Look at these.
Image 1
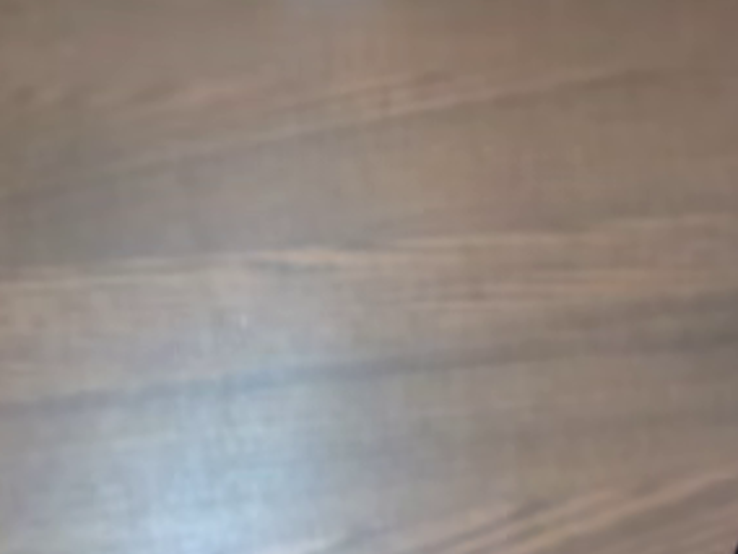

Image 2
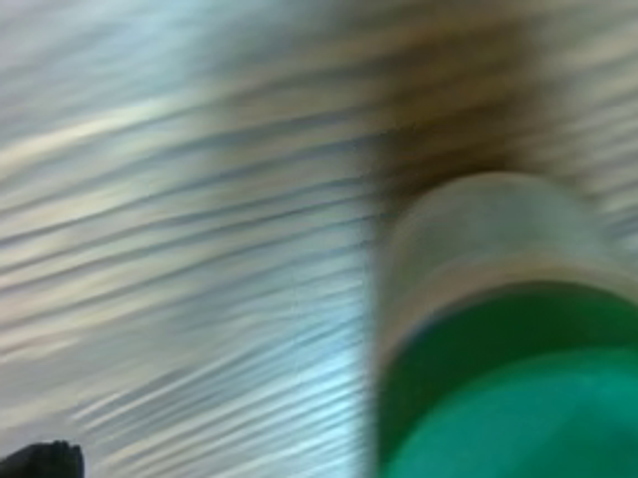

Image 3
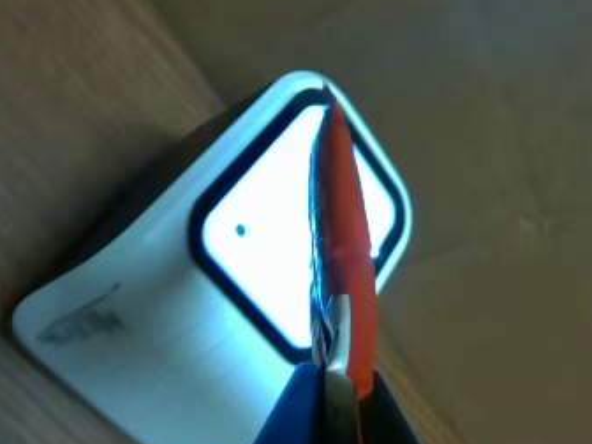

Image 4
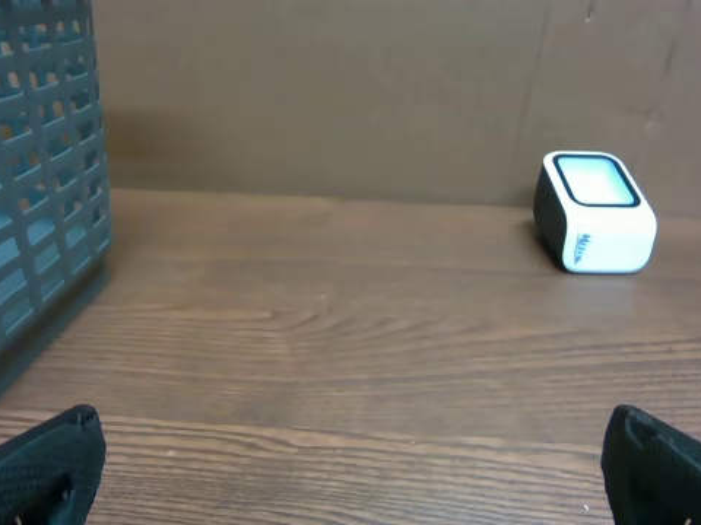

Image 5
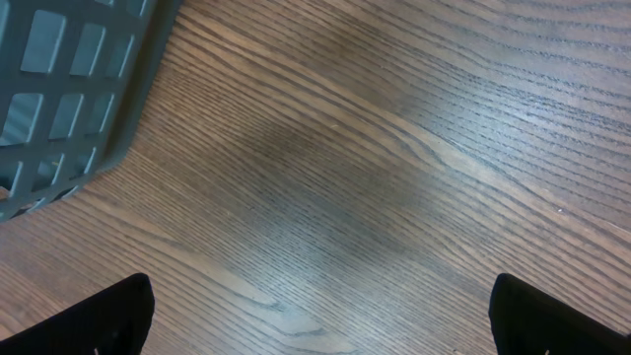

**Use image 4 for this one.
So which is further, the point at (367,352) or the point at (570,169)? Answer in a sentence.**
The point at (570,169) is deeper.

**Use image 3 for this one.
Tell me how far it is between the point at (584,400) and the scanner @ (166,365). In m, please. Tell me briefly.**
0.286 m or so.

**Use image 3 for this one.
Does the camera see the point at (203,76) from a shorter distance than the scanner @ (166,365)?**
no

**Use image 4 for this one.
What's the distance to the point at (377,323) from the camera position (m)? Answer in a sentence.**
The camera is 0.397 m from the point at (377,323).

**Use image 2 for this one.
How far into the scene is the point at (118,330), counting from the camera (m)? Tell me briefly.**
Roughly 0.205 m.

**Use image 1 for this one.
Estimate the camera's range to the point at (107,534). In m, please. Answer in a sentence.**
The point at (107,534) sits about 0.407 m away.

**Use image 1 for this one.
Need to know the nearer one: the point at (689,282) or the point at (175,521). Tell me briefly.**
the point at (175,521)

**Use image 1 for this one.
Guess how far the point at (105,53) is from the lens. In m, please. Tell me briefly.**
Close to 0.513 m.

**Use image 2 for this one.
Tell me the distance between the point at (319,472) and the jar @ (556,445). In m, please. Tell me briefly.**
About 0.132 m.

